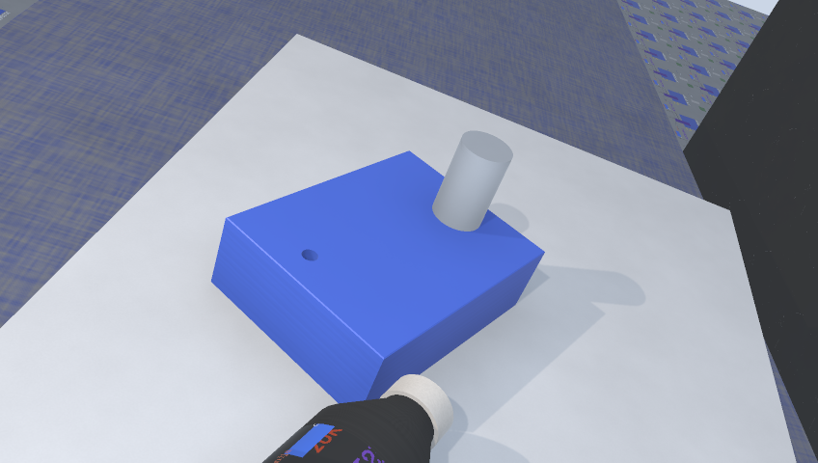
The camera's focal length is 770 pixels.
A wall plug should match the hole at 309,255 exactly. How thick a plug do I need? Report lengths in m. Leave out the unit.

0.008

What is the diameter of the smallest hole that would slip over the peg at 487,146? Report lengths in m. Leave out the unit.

0.029

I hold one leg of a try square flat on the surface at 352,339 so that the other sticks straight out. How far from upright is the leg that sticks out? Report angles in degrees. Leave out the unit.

89

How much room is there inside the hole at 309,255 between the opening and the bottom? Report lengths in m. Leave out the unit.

0.006

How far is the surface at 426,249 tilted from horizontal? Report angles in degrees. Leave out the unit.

0

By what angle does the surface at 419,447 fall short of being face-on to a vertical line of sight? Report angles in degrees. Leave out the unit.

43

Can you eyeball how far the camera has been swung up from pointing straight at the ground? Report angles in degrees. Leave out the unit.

55

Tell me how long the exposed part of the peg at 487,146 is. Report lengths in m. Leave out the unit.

0.046

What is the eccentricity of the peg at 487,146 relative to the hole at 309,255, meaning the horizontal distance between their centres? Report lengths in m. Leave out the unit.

0.100

